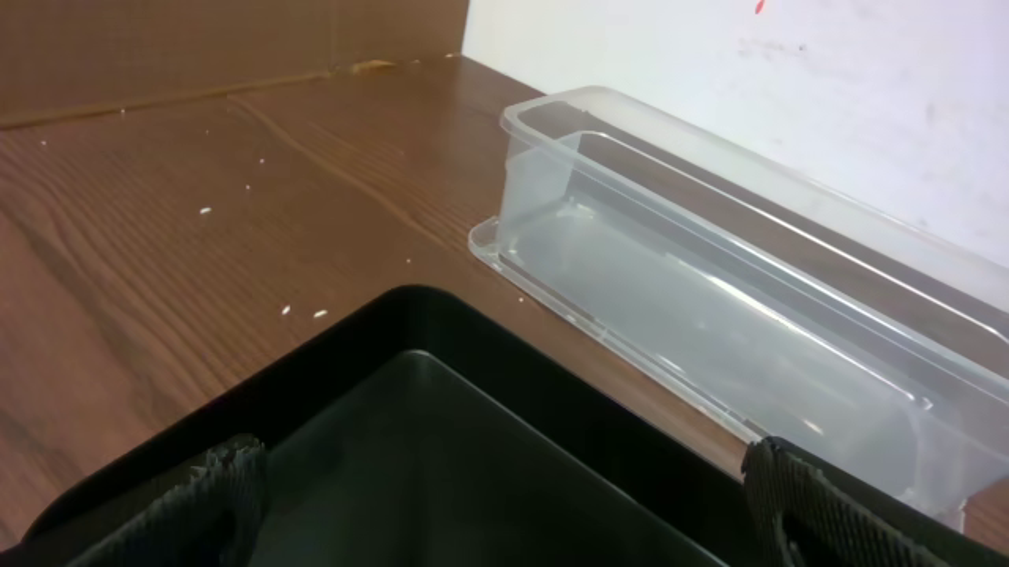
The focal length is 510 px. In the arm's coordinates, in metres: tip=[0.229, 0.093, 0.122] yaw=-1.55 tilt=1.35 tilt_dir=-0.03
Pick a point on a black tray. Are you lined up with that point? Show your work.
Black tray: at (457, 459)
Going straight down, the gripper lands: below the picture
Error right in the picture ~ 0.006 m
Error up in the picture ~ 0.080 m
Picture right, in the arm's axes = (cos(yaw), sin(yaw)) = (cos(-1.55), sin(-1.55)) = (0.021, -1.000)
Picture up, in the arm's axes = (-sin(yaw), cos(yaw)) = (1.000, 0.021)
Move = error right * picture right + error up * picture up = 0.006 * (0.021, -1.000) + 0.080 * (1.000, 0.021) = (0.080, -0.004) m
Target = tip + move = (0.229, 0.093) + (0.080, -0.004) = (0.309, 0.089) m
Length of the move = sqrt(0.080**2 + (-0.004)**2) = 0.080 m
Lined up (within 0.02 m)? 0.080 >= 0.02, so no
